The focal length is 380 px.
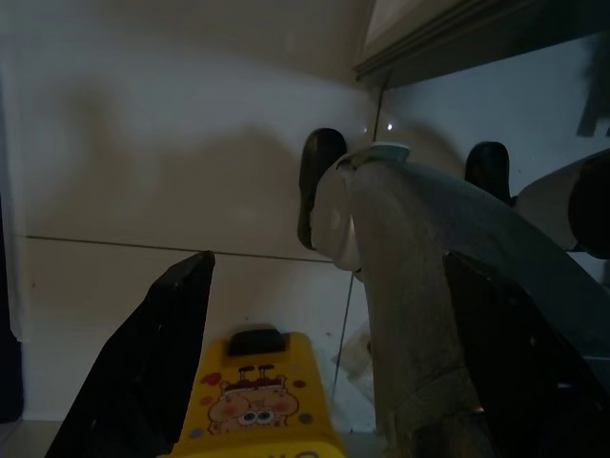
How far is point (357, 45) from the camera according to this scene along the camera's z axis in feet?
1.84

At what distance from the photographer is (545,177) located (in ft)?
1.38

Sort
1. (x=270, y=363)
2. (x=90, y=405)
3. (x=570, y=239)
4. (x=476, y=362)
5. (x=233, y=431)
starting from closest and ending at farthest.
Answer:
1. (x=90, y=405)
2. (x=476, y=362)
3. (x=570, y=239)
4. (x=233, y=431)
5. (x=270, y=363)

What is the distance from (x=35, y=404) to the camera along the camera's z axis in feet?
2.11

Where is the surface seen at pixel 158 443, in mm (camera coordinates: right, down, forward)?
(-29, 42, 75)

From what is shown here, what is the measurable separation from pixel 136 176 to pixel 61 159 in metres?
0.11

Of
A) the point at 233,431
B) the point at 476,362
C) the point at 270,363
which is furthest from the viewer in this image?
the point at 270,363

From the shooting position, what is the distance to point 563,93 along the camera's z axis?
61.1 centimetres

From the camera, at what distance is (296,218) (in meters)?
0.62

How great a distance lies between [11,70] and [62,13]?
10.4cm

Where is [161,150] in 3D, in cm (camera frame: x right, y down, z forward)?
(-21.5, -11.9, 56.8)

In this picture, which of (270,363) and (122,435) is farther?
(270,363)

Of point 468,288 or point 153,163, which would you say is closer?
point 468,288

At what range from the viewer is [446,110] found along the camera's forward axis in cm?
60.2

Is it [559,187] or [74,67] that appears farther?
[74,67]

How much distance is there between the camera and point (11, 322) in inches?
23.64

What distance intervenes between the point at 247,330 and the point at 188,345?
60.4 cm

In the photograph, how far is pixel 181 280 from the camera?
0.09m

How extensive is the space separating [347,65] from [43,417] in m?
0.77

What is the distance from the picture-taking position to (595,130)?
24.88 inches

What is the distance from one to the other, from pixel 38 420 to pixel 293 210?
56.9 centimetres

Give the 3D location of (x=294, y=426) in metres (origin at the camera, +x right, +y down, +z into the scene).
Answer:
(-0.013, 0.253, 0.487)

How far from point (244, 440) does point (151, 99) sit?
0.48 metres
